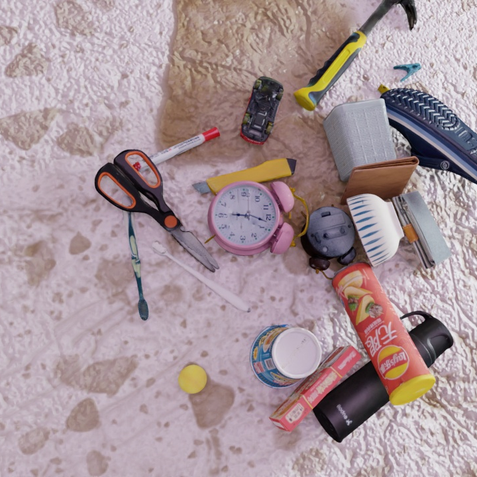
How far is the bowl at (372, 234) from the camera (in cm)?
96.1
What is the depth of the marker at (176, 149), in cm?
95.4
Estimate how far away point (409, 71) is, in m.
1.109
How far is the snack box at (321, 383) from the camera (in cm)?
90.3
